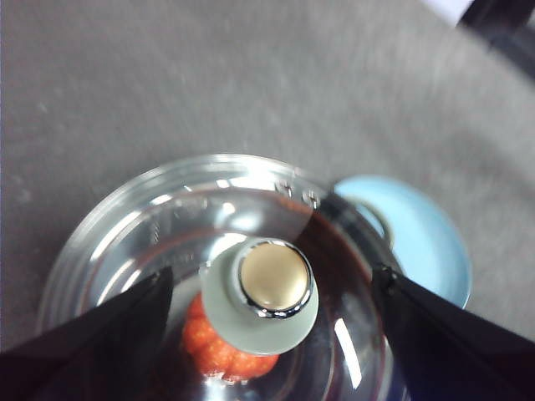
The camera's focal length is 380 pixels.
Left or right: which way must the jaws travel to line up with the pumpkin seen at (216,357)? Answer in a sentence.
With the gripper as reference, the pumpkin seen at (216,357) sits to the left.
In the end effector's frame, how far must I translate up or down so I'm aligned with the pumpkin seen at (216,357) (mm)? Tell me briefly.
You'd move 118 mm down.
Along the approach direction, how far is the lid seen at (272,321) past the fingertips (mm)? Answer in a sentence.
Along where the gripper points, the separation between its tips and the lid seen at (272,321) is 52 mm.
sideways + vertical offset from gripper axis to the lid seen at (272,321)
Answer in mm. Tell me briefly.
Move 1 mm left and 59 mm down.
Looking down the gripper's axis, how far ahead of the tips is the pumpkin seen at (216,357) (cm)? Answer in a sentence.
Along the tool axis, the pumpkin seen at (216,357) sits beyond the tool tip by 8.9 cm.
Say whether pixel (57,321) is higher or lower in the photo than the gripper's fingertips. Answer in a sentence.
In the photo, pixel (57,321) appears lower than the gripper's fingertips.
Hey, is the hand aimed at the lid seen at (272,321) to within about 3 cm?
no
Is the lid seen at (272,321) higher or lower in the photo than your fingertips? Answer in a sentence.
In the photo, the lid seen at (272,321) appears lower than the fingertips.
